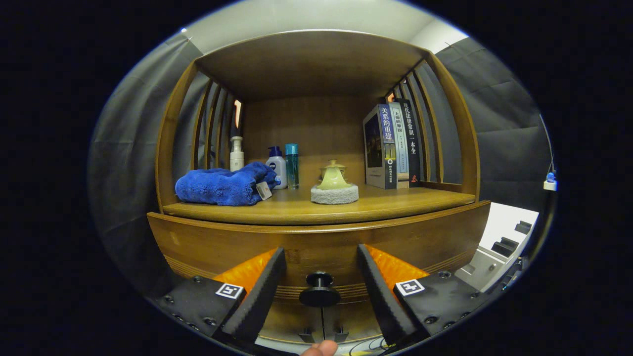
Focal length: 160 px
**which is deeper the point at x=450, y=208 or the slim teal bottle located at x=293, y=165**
the slim teal bottle located at x=293, y=165

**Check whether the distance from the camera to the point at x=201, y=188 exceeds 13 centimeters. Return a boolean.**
true

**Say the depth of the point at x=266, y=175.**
34.5 centimeters

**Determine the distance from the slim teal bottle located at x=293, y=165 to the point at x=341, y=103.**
33.1 centimeters

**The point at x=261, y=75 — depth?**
34.8 centimeters

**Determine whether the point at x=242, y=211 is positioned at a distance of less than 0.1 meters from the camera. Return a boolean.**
false

